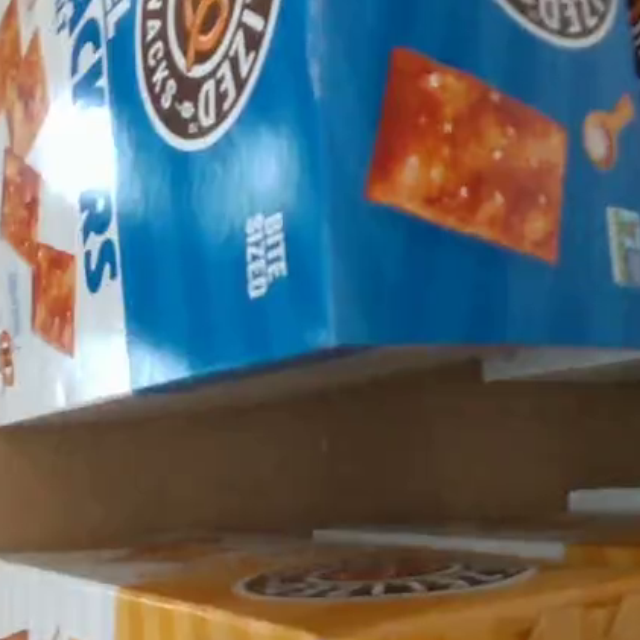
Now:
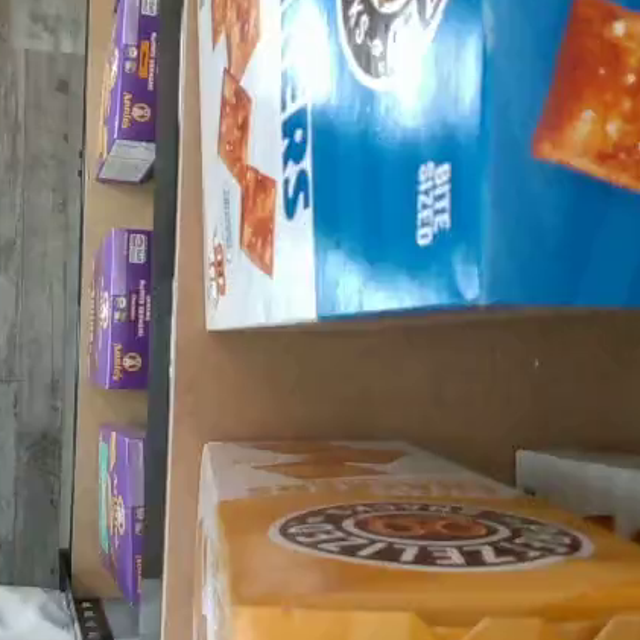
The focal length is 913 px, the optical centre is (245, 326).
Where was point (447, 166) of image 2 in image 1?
[279, 215]
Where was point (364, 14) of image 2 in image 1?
[170, 79]
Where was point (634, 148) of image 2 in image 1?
[456, 192]
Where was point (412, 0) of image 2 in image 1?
[224, 61]
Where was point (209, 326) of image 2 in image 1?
out of view
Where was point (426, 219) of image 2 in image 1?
[258, 270]
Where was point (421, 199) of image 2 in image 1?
[251, 251]
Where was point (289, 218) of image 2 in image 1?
[93, 291]
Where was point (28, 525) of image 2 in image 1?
out of view
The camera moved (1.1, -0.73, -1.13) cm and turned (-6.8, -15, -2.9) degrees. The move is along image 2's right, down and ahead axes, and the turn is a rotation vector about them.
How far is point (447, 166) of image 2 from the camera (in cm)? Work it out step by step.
Match in image 1: (279, 215)
Lens distortion: small
Without the rotation = (279, 215) rotated by (6.8, 15, 2.9) degrees = (539, 103)
Disparity in x = 539 − 447 = 92 px
Pixels from centre = 539 − 245 = 294 px
Depth = (focal length × move right − pixels from centre × move ahead) ÷ disparity = (913 × 1.1 − 294 × (-1.13)) ÷ 92 = (1004.3 − (-332.22)) ÷ 92 = 1336.52 ÷ 92 = 14.5 cm
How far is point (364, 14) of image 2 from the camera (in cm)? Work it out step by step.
Match in image 1: (170, 79)
Lens distortion: small
Without the rotation = (170, 79) rotated by (6.8, 15, 2.9) degrees = (429, -44)
Disparity in x = 429 − 364 = 65 px
Pixels from centre = 429 − 245 = 184 px
Depth = (focal length × move right − pixels from centre × move ahead) ÷ disparity = (913 × 1.1 − 184 × (-1.13)) ÷ 65 = (1004.3 − (-207.92)) ÷ 65 = 1212.22 ÷ 65 = 18.6 cm
